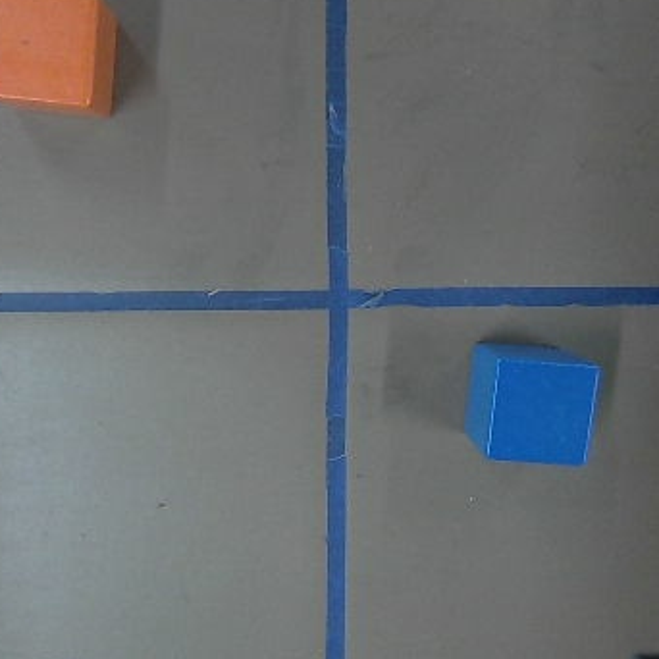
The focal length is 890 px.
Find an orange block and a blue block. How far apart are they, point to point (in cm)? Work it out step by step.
Orange block: at (51, 39), depth: about 39.1 cm
Blue block: at (534, 394), depth: about 42.1 cm
Offset across the image: about 27.1 cm
Depth offset = 42.1 - 39.1 = 3.0 cm
Distance = sqrt(offset across the image^2 + depth offset^2) = sqrt(27.1^2 + 3.0^2) = 27.3 cm
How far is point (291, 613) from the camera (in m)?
0.49
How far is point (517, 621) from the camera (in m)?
0.49
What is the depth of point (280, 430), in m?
0.47
